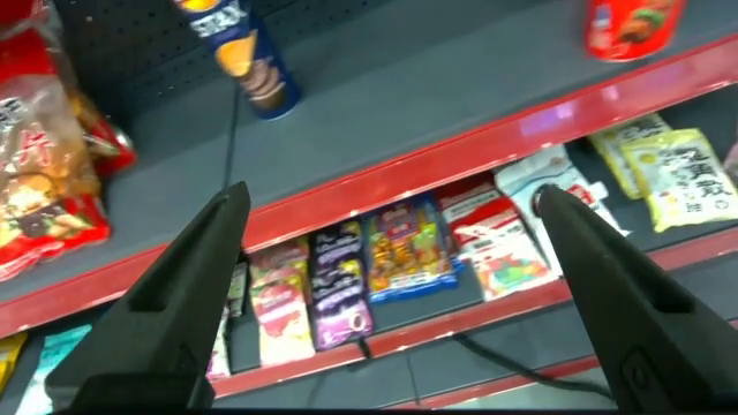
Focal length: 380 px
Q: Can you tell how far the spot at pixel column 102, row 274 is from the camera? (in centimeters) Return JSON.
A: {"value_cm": 40.8}
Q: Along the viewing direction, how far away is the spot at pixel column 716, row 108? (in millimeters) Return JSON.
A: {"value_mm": 705}
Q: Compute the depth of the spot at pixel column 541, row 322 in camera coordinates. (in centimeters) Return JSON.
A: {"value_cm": 94.3}
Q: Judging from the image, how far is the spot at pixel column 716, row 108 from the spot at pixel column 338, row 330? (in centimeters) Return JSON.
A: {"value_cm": 80.7}
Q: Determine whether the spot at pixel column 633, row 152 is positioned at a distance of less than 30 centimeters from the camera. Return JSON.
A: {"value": false}
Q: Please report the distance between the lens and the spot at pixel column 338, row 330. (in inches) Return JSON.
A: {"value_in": 27.2}
